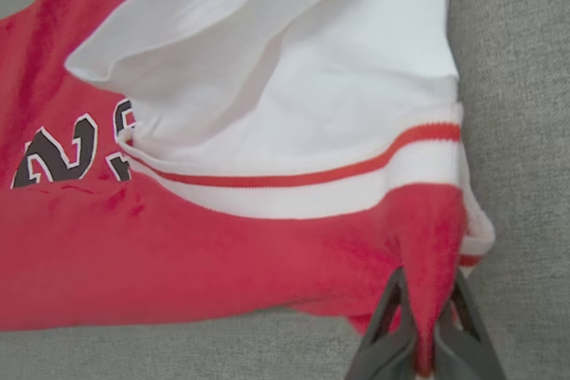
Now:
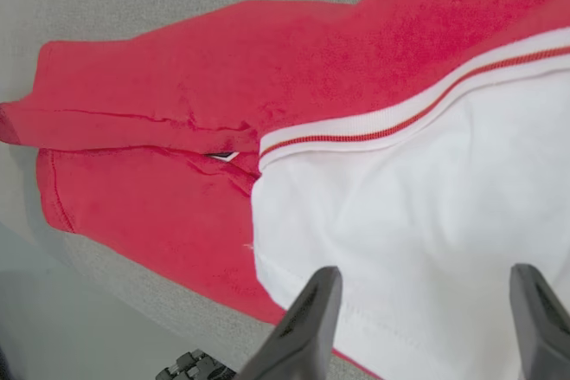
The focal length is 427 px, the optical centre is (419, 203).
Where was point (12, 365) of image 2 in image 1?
out of view
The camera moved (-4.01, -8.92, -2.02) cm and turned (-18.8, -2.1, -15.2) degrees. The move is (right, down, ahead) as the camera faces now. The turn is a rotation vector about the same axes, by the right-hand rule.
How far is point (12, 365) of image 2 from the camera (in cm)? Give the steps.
In image 1: out of view, so can't triangulate
Estimated depth ≈ 130.1 cm
